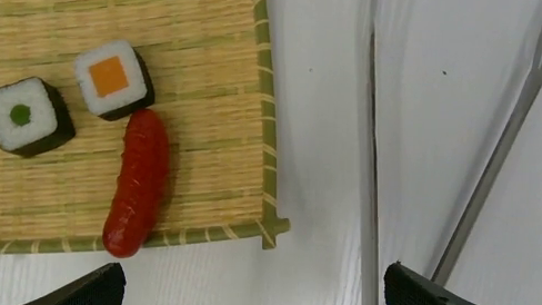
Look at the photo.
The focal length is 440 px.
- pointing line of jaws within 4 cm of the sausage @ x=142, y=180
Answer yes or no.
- No
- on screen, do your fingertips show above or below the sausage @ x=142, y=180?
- Below
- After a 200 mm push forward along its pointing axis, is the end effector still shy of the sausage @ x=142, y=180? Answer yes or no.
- No
